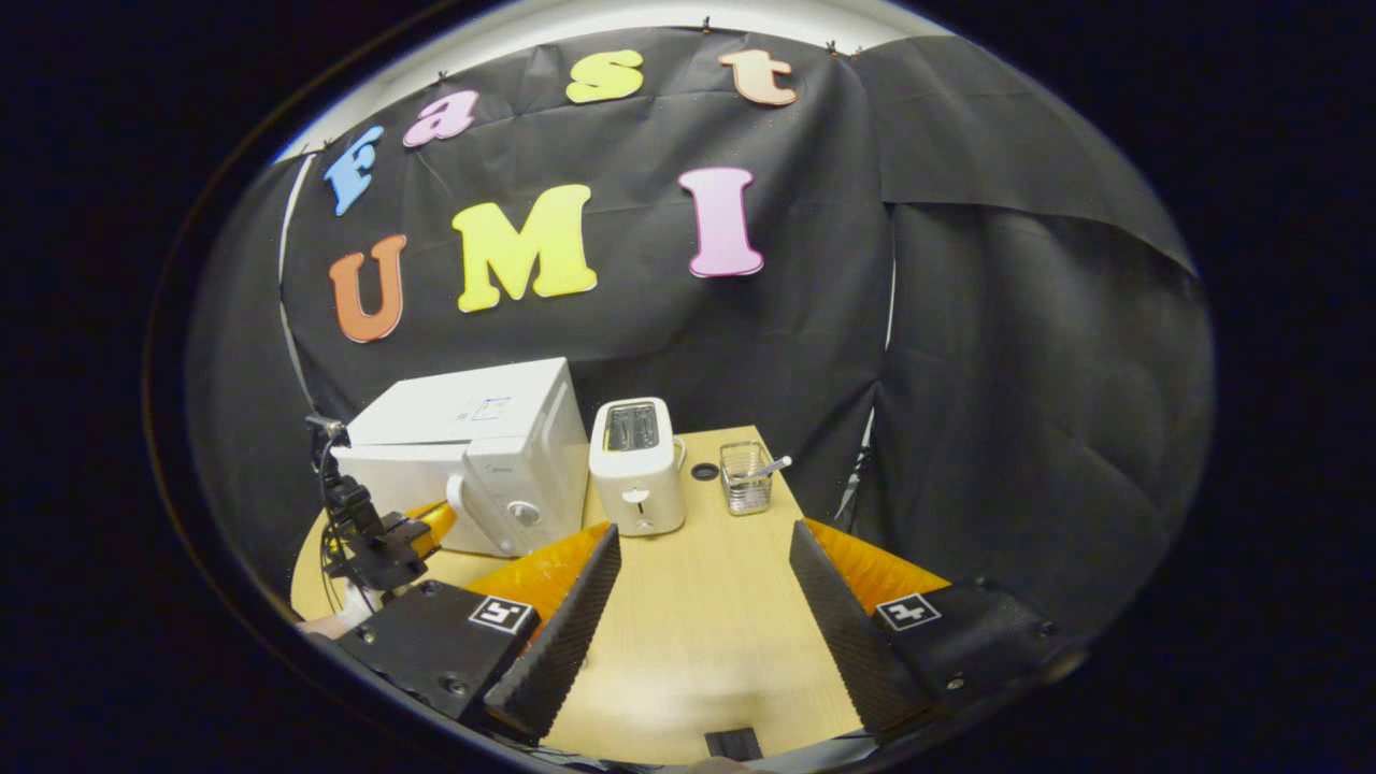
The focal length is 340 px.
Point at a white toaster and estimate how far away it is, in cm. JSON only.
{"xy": [638, 464], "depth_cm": 44.4}
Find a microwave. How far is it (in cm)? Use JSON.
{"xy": [474, 452], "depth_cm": 33.6}
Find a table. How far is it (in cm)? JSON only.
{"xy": [699, 624], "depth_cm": 34.5}
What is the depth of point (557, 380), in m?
0.531
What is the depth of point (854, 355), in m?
0.853
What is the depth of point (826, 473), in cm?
104.3
